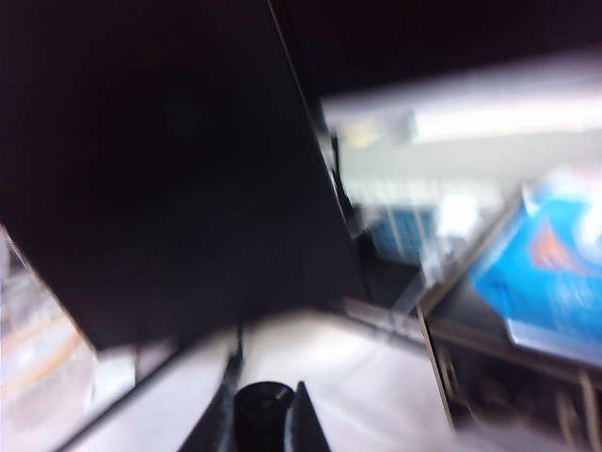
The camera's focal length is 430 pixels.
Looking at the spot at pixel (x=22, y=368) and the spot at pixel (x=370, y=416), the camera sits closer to the spot at pixel (x=370, y=416).
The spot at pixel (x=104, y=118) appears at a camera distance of 0.406 meters.
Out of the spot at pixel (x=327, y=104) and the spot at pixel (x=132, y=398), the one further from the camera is the spot at pixel (x=132, y=398).
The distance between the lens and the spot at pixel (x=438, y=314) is 0.321 meters.
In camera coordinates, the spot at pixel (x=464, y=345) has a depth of 0.296 meters.
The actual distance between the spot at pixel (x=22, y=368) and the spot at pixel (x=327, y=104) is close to 0.655 meters.
